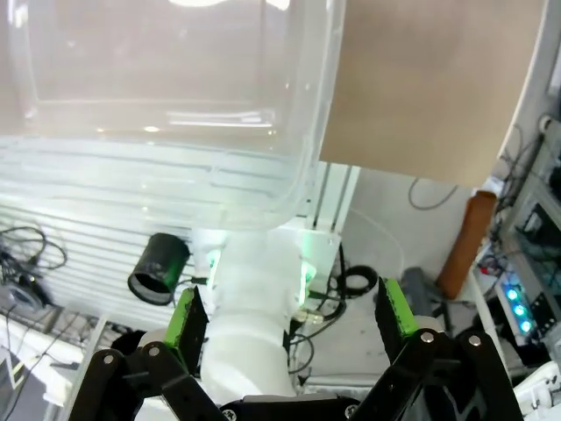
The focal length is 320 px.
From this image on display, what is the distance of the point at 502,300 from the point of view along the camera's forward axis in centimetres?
150.2

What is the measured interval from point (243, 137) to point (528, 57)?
26.5 centimetres

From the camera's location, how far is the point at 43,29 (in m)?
0.20

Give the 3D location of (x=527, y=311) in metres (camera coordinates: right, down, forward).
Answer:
(1.354, 0.519, 1.322)

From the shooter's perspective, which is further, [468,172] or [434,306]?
[434,306]

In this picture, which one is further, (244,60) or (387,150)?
(387,150)

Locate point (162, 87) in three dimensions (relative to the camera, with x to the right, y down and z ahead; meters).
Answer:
(-0.098, -0.108, 0.239)

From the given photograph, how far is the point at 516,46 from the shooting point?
186 millimetres

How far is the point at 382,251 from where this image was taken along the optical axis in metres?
1.49

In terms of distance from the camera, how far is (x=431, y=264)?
4.994 feet

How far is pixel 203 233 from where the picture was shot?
0.52m

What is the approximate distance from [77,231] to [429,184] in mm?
1273

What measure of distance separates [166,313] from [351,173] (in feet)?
1.73

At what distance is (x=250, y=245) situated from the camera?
0.49 meters

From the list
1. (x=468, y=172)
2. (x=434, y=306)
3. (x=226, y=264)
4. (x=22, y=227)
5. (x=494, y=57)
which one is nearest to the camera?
(x=494, y=57)

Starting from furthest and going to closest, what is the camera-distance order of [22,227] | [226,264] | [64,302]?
[64,302] > [22,227] > [226,264]

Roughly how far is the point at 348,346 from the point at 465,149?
6.580 feet

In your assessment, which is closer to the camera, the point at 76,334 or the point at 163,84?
the point at 163,84

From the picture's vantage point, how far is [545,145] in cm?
98.5

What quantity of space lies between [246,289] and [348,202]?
0.636 ft

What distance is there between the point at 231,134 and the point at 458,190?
1298 millimetres

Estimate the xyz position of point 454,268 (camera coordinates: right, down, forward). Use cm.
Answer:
(89.0, 26.4, 145.6)

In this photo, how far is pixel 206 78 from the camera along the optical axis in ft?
0.77
